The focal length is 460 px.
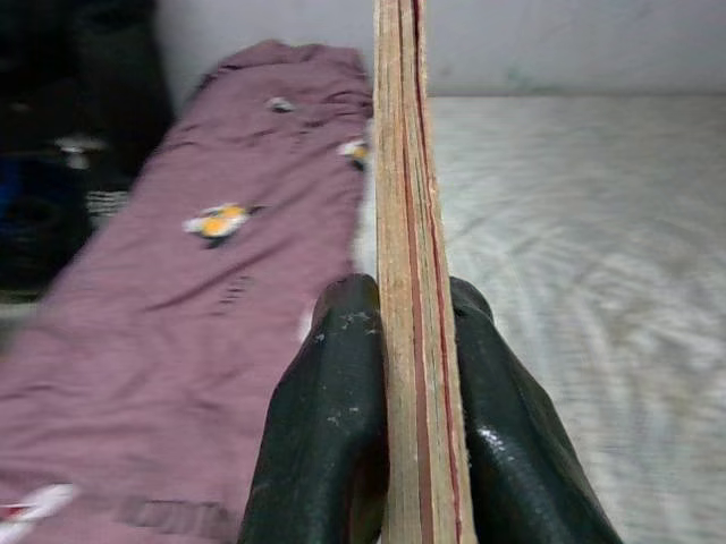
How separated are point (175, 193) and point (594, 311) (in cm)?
70.0

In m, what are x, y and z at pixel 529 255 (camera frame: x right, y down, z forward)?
(0.241, -0.025, 0.675)

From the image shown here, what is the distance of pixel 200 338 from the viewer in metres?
0.532

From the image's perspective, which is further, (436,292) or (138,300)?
(138,300)

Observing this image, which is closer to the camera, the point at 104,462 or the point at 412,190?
the point at 412,190

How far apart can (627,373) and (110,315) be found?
61.3 cm

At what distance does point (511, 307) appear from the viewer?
58.9 centimetres

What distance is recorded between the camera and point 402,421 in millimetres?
65

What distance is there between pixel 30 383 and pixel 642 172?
102.4 cm

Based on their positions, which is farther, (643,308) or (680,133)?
(680,133)

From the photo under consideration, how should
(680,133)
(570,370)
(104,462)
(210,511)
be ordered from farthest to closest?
1. (680,133)
2. (570,370)
3. (104,462)
4. (210,511)

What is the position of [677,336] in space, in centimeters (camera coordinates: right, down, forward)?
(37.3, 7.6, 54.5)

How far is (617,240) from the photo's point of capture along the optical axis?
0.703 m

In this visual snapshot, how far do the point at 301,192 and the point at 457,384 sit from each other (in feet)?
2.475

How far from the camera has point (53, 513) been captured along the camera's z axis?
0.337 m

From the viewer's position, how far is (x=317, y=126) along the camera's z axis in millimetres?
994

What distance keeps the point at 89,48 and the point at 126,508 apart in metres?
0.916

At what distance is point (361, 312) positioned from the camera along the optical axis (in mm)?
77

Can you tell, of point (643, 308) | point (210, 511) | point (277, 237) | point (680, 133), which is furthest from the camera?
point (680, 133)

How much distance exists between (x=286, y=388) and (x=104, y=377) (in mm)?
510

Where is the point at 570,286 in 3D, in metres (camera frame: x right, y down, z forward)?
(0.277, 0.019, 0.620)

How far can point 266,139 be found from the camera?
0.953 m

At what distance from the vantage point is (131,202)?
2.681 ft
